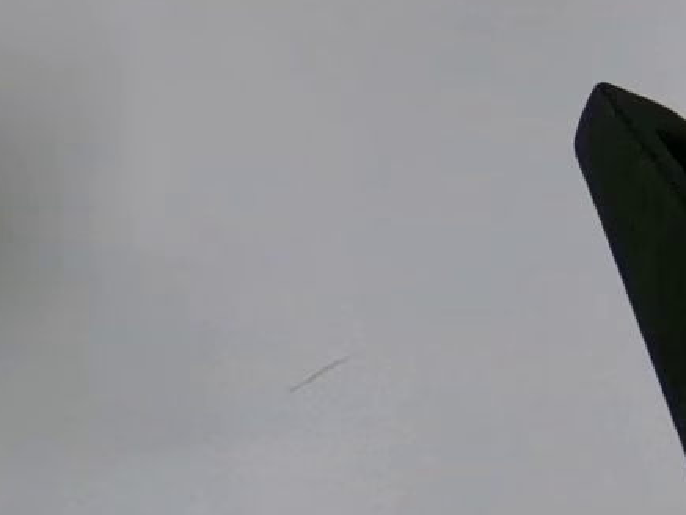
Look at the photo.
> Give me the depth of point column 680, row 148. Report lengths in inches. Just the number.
4.4
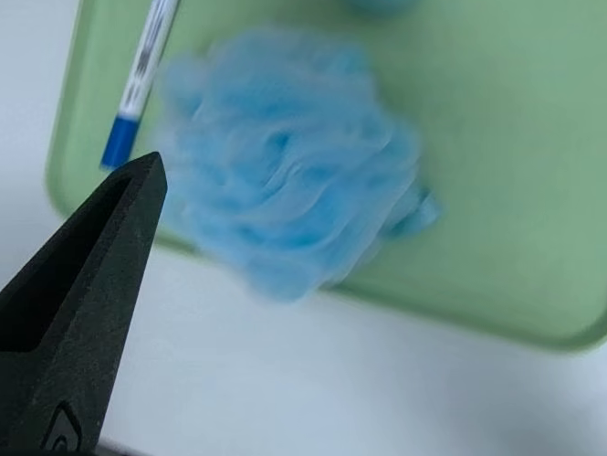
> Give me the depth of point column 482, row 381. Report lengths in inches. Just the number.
13.4
